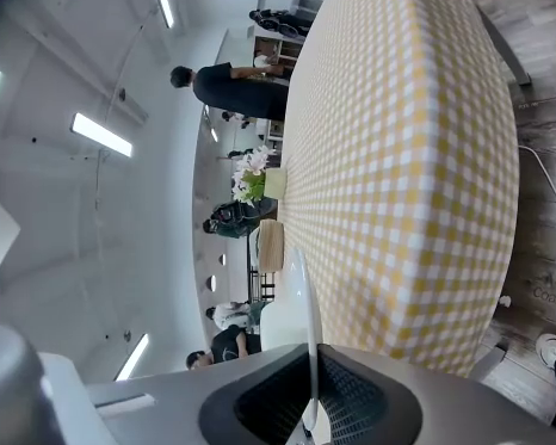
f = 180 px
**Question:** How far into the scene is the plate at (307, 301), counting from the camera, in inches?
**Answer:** 4.0 inches

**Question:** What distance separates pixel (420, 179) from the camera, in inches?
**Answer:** 3.9 inches

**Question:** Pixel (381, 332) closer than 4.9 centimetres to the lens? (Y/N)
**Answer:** N

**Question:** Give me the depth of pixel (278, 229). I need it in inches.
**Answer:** 25.7 inches

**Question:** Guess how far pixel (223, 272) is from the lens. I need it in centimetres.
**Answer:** 466.2 centimetres

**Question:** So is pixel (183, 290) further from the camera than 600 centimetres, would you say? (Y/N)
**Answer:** N

